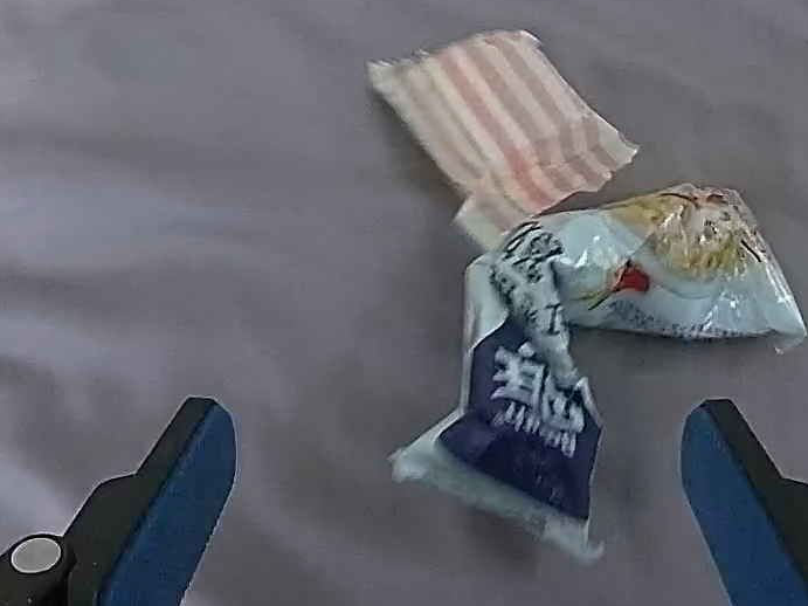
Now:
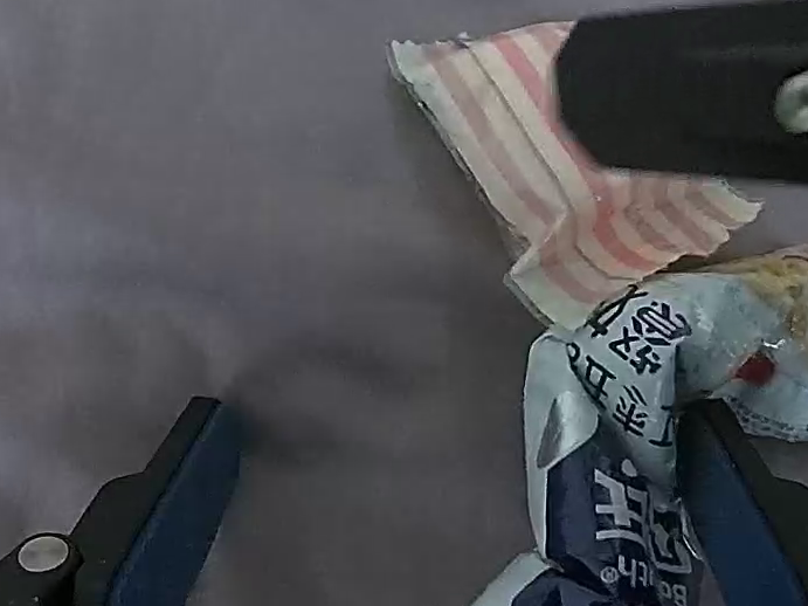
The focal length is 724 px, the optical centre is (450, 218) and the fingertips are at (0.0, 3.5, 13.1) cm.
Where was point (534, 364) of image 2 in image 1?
[469, 280]
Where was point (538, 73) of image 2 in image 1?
[466, 75]
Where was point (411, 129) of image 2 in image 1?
[385, 123]
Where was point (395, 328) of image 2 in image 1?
[376, 260]
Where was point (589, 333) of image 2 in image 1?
[502, 256]
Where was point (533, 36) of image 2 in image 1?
[463, 49]
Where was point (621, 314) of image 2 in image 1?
[523, 242]
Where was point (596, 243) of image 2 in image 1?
[519, 190]
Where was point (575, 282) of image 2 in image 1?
[504, 220]
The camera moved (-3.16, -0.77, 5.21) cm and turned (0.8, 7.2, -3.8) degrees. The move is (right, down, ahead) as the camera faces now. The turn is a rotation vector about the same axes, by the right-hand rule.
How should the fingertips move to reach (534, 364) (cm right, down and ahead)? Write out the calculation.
Same point in image 1: (469, 280)
Lens distortion: small
With the camera's turn undone = (469, 280) rotated by (-0.8, -7.2, 3.8) degrees = (373, 289)
Shift in x = 373 − 534 = -161 px
Pixels from centre = 373 − 450 = -77 px
Depth = (focal length × move right − pixels from centre × move ahead) ÷ shift = (724 × (-3.16) − (-77) × 5.21) ÷ (-161) = (-2287.84 − (-401.17)) ÷ (-161) = -1886.67 ÷ (-161) = 11.7 cm
Right of the camera = (x − centre x) × depth ÷ focal length = (534 − 450) × 11.7 ÷ 724 = 1.4 cm
Down from the camera = (y − centre y) × depth ÷ focal length = (364 − 218) × 11.7 ÷ 724 = 2.4 cm
Offset = (right, down, depth) − fingertips = (1.4, 2.4, 11.7) − (0.0, 3.5, 13.1) = (1.4, -1.1, -1.4) cm
If I closed now, would that point be between the fingertips? maybe
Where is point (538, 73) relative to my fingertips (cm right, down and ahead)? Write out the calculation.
Same point in image 1: (466, 75)
Lens distortion: small
With the camera's turn undone = (466, 75) rotated by (-0.8, -7.2, 3.8) degrees = (384, 83)
Shift in x = 384 − 538 = -154 px
Pixels from centre = 384 − 450 = -66 px
Depth = (focal length × move right − pixels from centre × move ahead) ÷ shift = (724 × (-3.16) − (-66) × 5.21) ÷ (-154) = (-2287.84 − (-343.86)) ÷ (-154) = -1943.98 ÷ (-154) = 12.6 cm
Right of the camera = (x − centre x) × depth ÷ focal length = (538 − 450) × 12.6 ÷ 724 = 1.5 cm
Down from the camera = (y − centre y) × depth ÷ focal length = (73 − 218) × 12.6 ÷ 724 = -2.5 cm
Offset = (right, down, depth) − fingertips = (1.5, -2.5, 12.6) − (0.0, 3.5, 13.1) = (1.5, -6.0, -0.5) cm
If I closed now, would that point be between the fingertips? no
